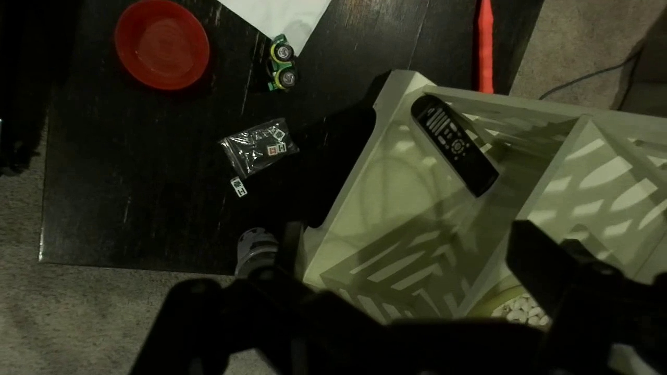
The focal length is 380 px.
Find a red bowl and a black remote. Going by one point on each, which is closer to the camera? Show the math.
Red bowl: pixel (160, 40), depth ≈ 58.0 cm
Black remote: pixel (431, 111), depth ≈ 65.1 cm
Compare the depths: 58.0 < 65.1
Closer to the camera: red bowl
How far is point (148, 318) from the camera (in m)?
1.179
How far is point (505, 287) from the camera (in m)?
0.403
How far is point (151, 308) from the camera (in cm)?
117.1
